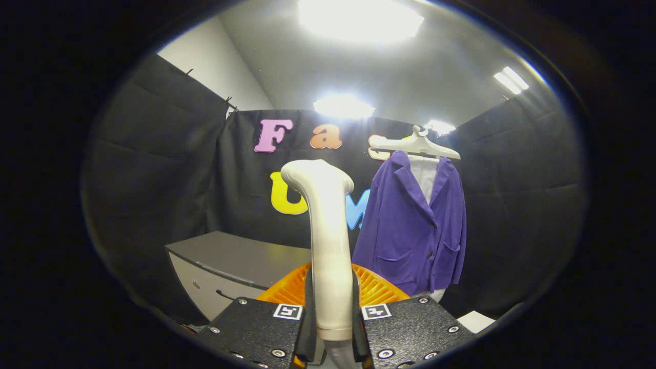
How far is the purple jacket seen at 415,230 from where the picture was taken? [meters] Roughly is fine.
0.48 meters

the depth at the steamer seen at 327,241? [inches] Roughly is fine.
5 inches

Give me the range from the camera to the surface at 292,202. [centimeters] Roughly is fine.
104 centimeters

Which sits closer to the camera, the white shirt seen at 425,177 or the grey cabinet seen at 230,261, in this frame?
The grey cabinet

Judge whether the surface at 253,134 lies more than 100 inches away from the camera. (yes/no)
No

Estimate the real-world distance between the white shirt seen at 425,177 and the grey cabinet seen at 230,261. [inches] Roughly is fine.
27 inches

